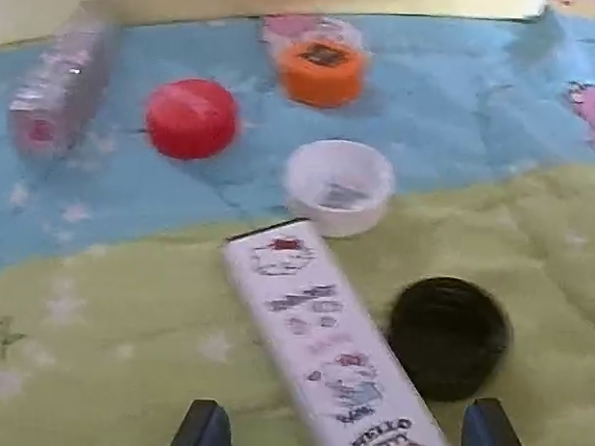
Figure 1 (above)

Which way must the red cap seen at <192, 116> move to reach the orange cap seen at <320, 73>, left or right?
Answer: Right.
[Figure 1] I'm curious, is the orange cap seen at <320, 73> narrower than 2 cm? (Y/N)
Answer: N.
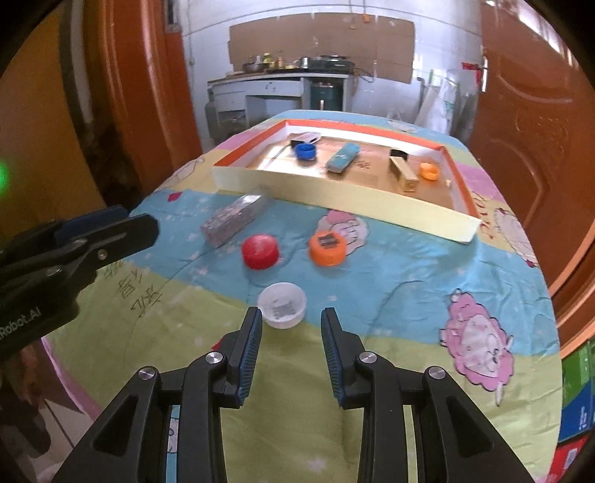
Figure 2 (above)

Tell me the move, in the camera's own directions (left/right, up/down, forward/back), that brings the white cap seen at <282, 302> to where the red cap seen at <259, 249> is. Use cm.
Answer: 1.9 cm left, 3.6 cm up, 3.1 cm forward.
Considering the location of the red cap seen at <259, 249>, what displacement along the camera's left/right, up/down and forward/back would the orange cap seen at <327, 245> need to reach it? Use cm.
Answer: 5.3 cm left, 0.3 cm down, 0.2 cm forward.
